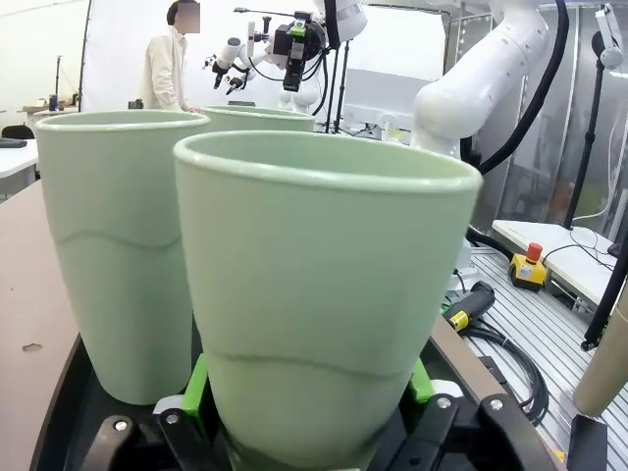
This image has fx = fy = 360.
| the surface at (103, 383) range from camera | 17.6 cm |
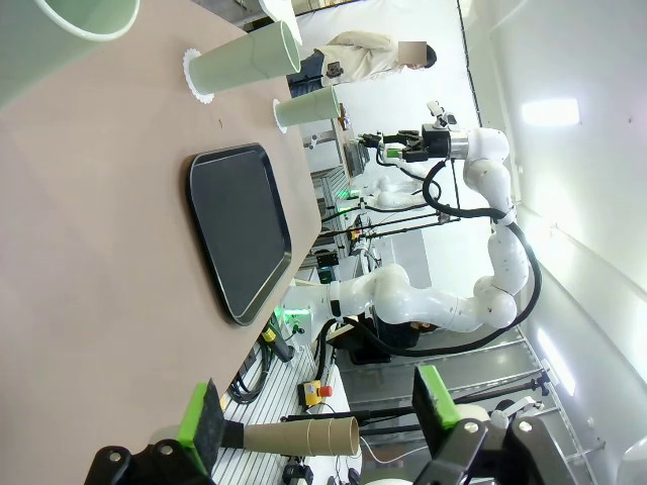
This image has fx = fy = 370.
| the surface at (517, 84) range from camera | 309.7 cm |
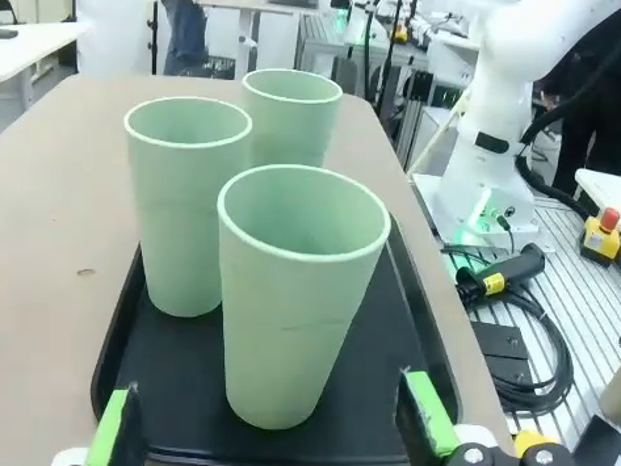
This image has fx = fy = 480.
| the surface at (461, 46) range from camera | 233.9 cm |
